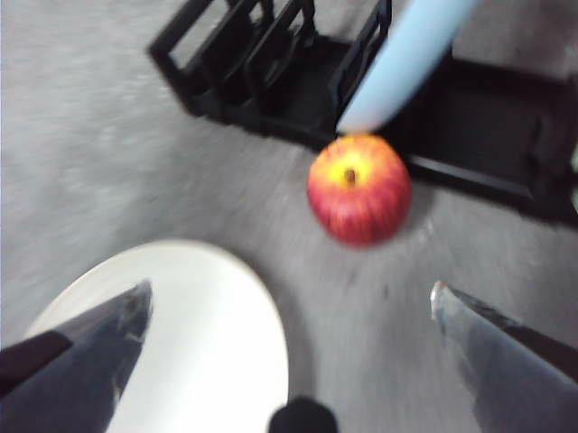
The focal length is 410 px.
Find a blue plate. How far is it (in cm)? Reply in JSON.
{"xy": [406, 54], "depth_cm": 19.0}
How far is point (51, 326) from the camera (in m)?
0.30
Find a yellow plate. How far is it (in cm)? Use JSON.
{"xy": [171, 335], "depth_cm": 29.8}
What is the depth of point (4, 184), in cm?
40.7
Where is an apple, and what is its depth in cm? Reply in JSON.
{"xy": [358, 188], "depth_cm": 24.9}
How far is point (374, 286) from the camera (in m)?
0.28
